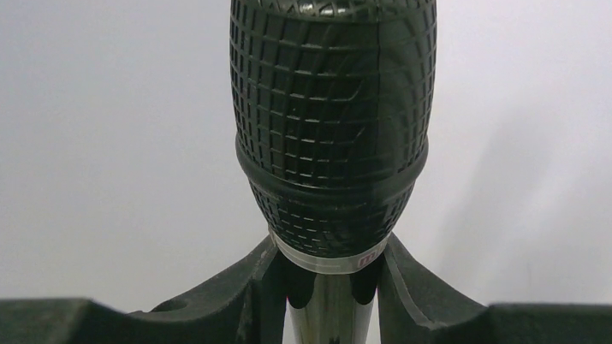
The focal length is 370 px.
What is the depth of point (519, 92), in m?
0.240
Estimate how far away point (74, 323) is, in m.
0.035
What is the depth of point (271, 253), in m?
0.112
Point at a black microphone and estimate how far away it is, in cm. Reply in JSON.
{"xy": [332, 43], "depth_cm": 6.5}
